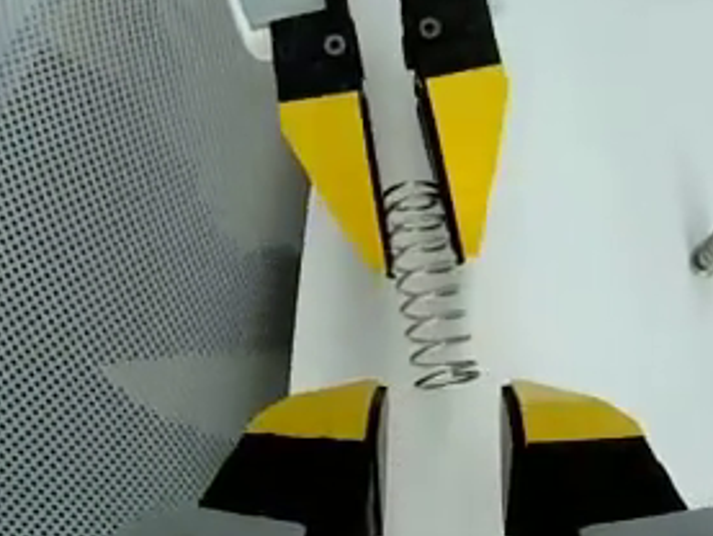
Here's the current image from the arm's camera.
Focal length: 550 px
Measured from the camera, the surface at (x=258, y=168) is 29.1 centimetres away.
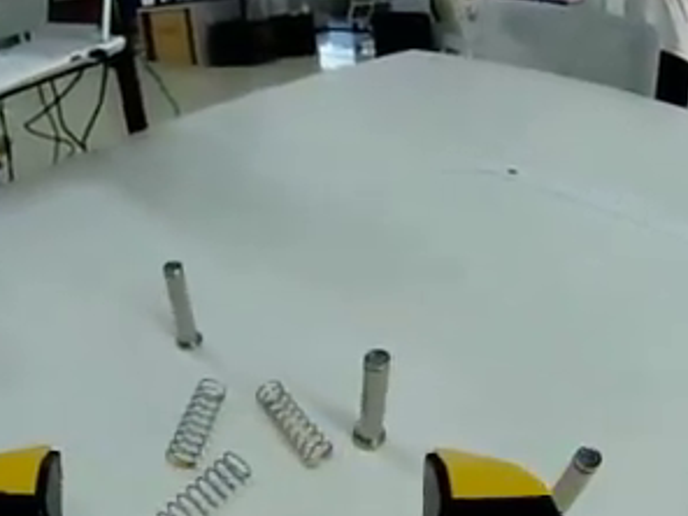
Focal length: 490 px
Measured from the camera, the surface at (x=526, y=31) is 103.0 centimetres away.
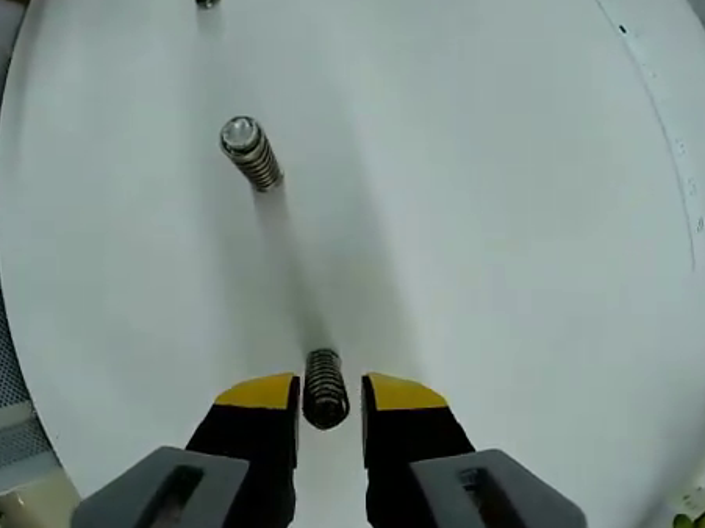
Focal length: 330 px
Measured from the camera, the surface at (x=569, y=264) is 17.1 centimetres away.
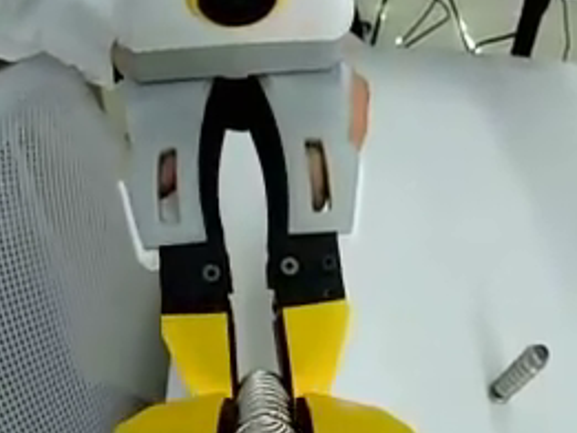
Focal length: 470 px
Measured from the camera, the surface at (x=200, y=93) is 15.3 centimetres away.
